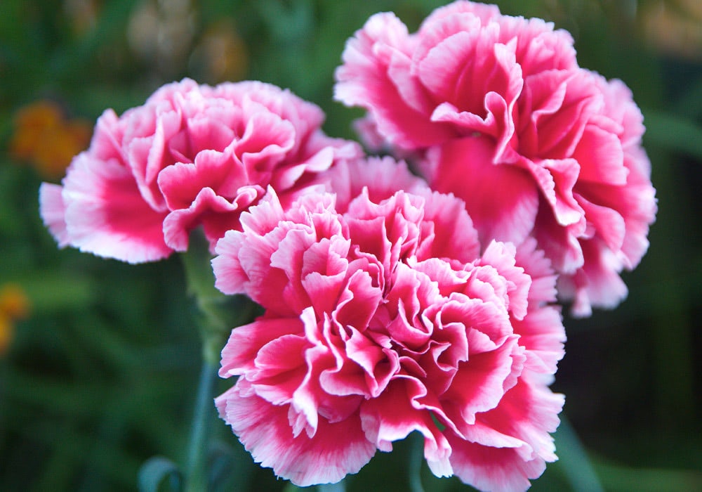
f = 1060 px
Could you estimate how far the pink and white petal at pixel <290, 449> is from the camera (cm)? Digits only.
=> 20.0
Let me know the depth of the yellow flower at pixel <48, 138>. (Unit: cm) Digits only.
=> 42.3
How far off is the pink carnation at pixel <186, 169> from whoever took this picture (cm)? Digits only.
=> 21.3
Distance of point <306, 178> from the lens (cm)? Digits only.
=> 22.6
Compare the depth of point <477, 388> and point <681, 408>. Which is farther?
=> point <681, 408>
What's the distance to point <687, 278> from the camera position (cm)? Digits only.
=> 51.9
How far off is the pink carnation at pixel <186, 169> from the yellow flower at pixel <48, 138> (cm)? Digits only.
=> 23.0
